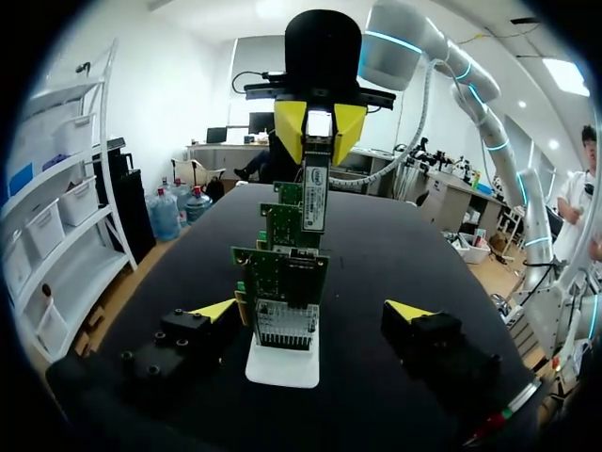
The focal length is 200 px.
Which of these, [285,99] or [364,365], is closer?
[285,99]

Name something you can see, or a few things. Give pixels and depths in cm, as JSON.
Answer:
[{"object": "optical module", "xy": [315, 194], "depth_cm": 11.2}]

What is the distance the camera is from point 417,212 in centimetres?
64.7

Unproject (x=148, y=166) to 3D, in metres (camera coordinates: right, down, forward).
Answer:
(-1.789, -0.707, 1.552)

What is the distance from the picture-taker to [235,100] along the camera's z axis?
247.7 cm

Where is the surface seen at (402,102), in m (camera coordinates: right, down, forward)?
(1.392, -1.944, 2.309)

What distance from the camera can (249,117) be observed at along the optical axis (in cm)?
238.1

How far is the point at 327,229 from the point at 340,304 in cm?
22.4

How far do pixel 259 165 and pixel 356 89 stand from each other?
2.275 metres

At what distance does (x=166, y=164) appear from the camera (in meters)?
1.859

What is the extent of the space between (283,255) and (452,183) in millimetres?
2213

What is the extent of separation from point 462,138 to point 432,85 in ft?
3.328

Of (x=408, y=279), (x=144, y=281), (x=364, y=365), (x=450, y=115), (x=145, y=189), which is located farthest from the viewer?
(x=450, y=115)

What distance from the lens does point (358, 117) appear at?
134 millimetres

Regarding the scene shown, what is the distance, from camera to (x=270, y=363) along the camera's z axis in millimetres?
180

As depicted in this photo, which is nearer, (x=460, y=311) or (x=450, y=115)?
(x=460, y=311)

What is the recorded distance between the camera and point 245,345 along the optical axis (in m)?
0.199

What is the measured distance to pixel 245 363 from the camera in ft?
0.583
